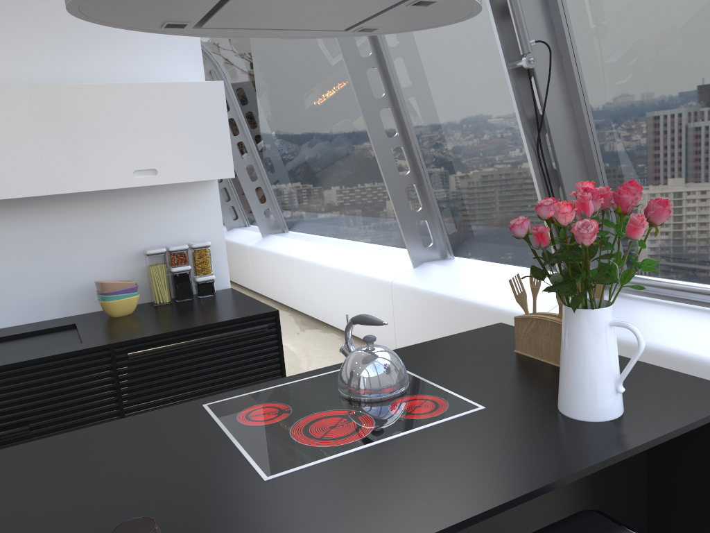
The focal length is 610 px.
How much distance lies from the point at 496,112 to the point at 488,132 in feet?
0.54

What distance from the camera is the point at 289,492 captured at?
4.39 feet

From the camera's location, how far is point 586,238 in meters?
1.34

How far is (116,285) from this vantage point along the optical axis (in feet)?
10.4

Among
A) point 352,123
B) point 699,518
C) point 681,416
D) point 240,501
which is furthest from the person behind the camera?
point 352,123

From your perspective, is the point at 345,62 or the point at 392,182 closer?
the point at 345,62

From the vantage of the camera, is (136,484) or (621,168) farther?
(621,168)

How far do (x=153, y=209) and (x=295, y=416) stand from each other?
217 centimetres

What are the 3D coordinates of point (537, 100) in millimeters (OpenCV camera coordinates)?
(1000, -905, 3365)

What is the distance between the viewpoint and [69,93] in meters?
2.95

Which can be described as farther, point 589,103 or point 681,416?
point 589,103

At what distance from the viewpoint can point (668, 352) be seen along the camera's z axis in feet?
8.70

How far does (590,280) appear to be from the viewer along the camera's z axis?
1.40 metres

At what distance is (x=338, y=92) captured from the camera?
5.19 m

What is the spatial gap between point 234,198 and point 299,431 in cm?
782

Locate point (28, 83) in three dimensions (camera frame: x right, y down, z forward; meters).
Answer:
(-1.68, -0.94, 3.16)

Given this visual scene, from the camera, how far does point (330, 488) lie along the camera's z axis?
134 cm

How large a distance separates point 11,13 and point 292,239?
427 cm

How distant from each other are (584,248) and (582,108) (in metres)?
1.99

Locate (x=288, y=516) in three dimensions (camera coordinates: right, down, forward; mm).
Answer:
(-134, 506, 1244)

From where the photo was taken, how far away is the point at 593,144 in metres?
3.17

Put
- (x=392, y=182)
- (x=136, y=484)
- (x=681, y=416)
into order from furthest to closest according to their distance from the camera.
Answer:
(x=392, y=182) > (x=681, y=416) > (x=136, y=484)

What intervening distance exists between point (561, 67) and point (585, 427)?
7.04 feet
